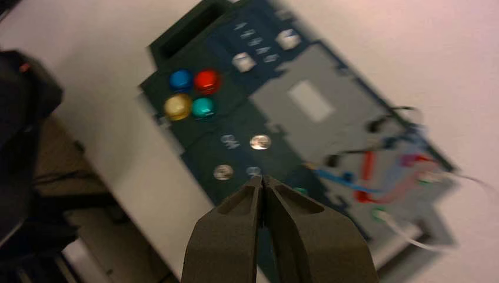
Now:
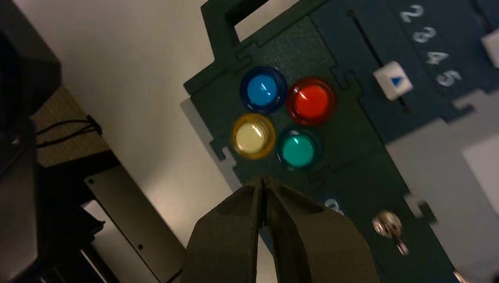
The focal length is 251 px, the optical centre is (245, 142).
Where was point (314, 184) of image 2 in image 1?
[215, 127]
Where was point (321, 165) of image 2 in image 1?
[217, 115]
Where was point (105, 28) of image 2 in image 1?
[95, 81]
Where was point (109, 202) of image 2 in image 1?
[85, 227]
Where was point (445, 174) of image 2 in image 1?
[283, 105]
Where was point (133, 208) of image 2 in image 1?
[107, 235]
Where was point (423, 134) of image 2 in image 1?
[266, 87]
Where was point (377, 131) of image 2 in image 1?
[243, 90]
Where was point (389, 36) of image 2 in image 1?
[240, 45]
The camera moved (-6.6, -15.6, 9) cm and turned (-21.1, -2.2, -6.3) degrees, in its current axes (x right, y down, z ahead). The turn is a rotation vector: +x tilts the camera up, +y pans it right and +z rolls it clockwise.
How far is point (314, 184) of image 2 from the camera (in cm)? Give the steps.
In image 1: (215, 127)
Lens distortion: small
With the camera's turn undone = (215, 127) rotated by (21.1, 2.2, 6.3) degrees = (230, 25)
Disparity in y = 25 − 184 = -159 px
Pixels from centre = 25 − 142 = -117 px
Depth = (focal length × move down − pixels from centre × move ahead) ÷ disparity = (251 × (-15.6) − (-117) × 9) ÷ (-159) = (-3915.6 − (-1053)) ÷ (-159) = -2862.6 ÷ (-159) = 18.0 cm
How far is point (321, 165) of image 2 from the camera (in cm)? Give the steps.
In image 1: (217, 115)
Lens distortion: small
With the camera's turn undone = (217, 115) rotated by (21.1, 2.2, 6.3) degrees = (233, 10)
Disparity in y = 10 − 165 = -155 px
Pixels from centre = 10 − 142 = -132 px
Depth = (focal length × move down − pixels from centre × move ahead) ÷ disparity = (251 × (-15.6) − (-132) × 9) ÷ (-155) = (-3915.6 − (-1188)) ÷ (-155) = -2727.6 ÷ (-155) = 17.6 cm
